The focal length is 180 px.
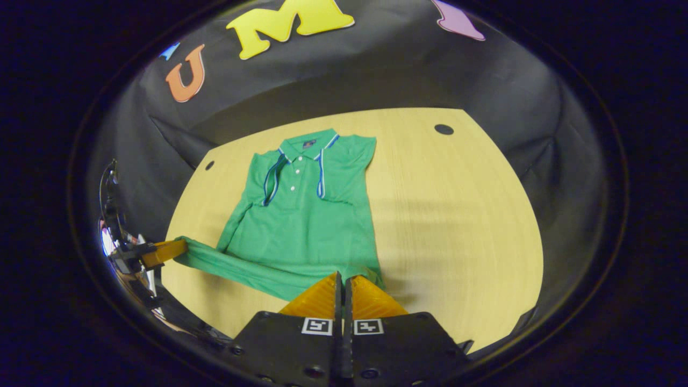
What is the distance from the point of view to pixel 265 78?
1.186ft

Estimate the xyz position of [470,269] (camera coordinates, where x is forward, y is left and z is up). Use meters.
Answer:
(0.191, -0.191, -0.124)

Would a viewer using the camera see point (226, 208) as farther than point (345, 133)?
No

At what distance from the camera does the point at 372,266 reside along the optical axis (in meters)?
0.230

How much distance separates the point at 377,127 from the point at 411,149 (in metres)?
0.138

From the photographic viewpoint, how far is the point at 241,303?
0.218 m

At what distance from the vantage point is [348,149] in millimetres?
400

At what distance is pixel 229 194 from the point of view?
1.304 feet

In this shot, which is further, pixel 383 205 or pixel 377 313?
pixel 383 205

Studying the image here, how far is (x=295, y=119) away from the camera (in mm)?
534

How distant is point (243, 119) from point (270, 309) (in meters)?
0.674

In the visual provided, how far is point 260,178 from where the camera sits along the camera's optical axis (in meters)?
0.395

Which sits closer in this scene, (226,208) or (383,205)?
(383,205)

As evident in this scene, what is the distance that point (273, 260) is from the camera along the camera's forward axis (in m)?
0.257

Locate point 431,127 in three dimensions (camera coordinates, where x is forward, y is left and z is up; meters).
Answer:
(0.401, -0.242, 0.223)

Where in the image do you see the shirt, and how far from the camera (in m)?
(301, 225), 0.284 m

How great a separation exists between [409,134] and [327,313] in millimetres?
451

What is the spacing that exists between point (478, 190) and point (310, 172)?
0.359 m
